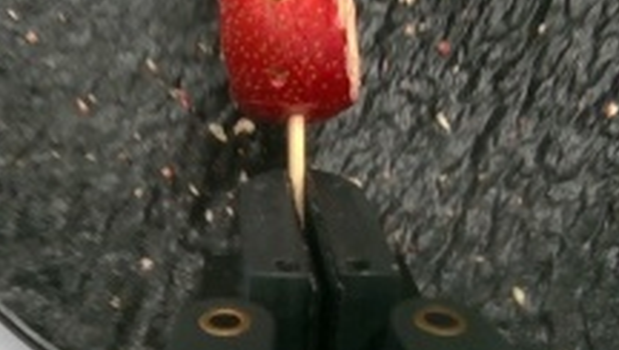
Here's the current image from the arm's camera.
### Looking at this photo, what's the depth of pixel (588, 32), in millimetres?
Looks like 156mm.

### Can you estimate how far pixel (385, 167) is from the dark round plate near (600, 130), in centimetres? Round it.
About 5cm, straight-line.

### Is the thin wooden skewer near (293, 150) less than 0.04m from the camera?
No.

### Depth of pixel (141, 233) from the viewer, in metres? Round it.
The depth is 0.11m.

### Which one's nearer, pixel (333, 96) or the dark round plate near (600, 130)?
The nearer one is pixel (333, 96).

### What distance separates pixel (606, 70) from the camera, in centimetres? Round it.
That's 15cm.

